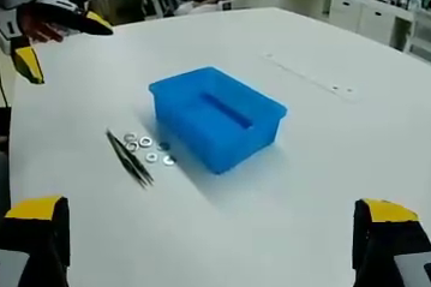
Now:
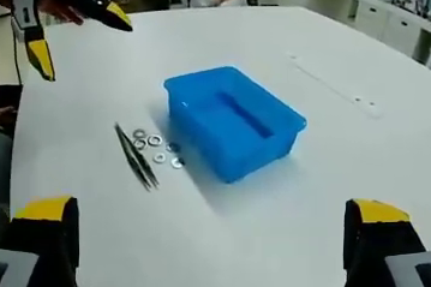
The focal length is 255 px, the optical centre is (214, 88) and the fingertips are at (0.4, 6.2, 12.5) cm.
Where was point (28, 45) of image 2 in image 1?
[15, 53]
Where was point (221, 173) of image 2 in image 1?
[210, 165]
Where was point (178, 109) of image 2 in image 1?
[164, 111]
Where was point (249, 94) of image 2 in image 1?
[230, 90]
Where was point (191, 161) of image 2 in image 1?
[181, 157]
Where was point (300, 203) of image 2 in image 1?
[289, 187]
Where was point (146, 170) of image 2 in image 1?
[141, 170]
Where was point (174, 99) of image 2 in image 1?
[160, 101]
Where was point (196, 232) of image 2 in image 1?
[192, 222]
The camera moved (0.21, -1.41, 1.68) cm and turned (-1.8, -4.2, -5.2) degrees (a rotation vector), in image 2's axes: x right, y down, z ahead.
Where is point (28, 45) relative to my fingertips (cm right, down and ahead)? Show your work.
Same point in image 1: (15, 53)
Lens distortion: too large to triangulate
Depth by eye ≈ 21.9 cm
Right of the camera ≈ -20.3 cm
Down from the camera ≈ -4.7 cm
Offset = (right, down, depth) - fingertips = (-20.3, -4.7, 21.9) - (0.4, 6.2, 12.5) = (-20.7, -10.9, 9.4) cm
Between the fingers? no
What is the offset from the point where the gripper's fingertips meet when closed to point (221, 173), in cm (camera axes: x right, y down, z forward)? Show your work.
Same point in image 1: (210, 165)
Lens distortion: too large to triangulate
Depth by eye ≈ 27.1 cm
Right of the camera ≈ 0.7 cm
Down from the camera ≈ 9.4 cm
Offset = (right, down, depth) - fingertips = (0.7, 9.4, 27.1) - (0.4, 6.2, 12.5) = (0.3, 3.2, 14.6) cm
Between the fingers? no
